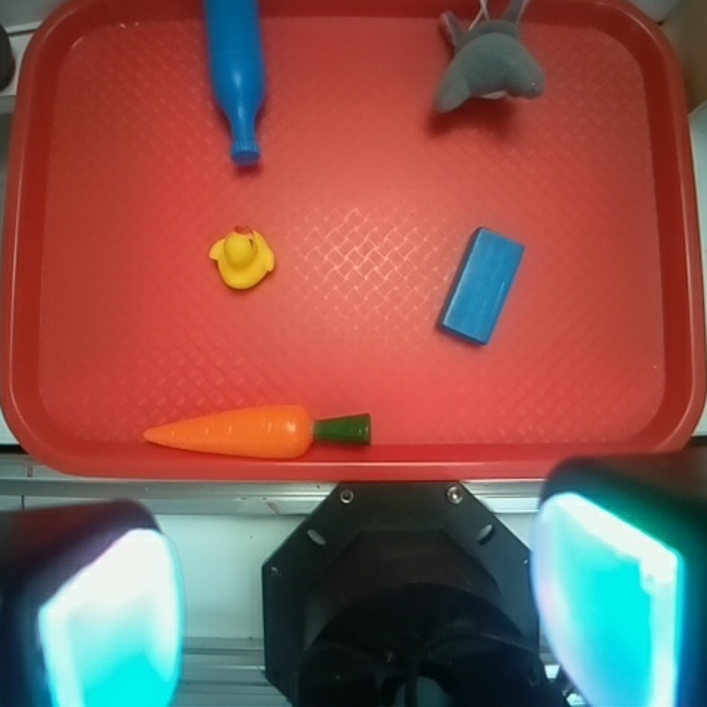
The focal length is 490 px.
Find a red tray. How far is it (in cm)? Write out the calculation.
Pixel: (682, 291)
Endpoints: (3, 238), (698, 238)
Apparent size = 698 - 3 = 695 px
True size ≈ 41.1 cm
Depth = focal length · true size / apparent size = 490 · 41.1 / 695 = 29.0 cm
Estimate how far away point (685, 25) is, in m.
0.284
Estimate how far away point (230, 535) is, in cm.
28.2
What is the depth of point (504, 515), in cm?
28.2
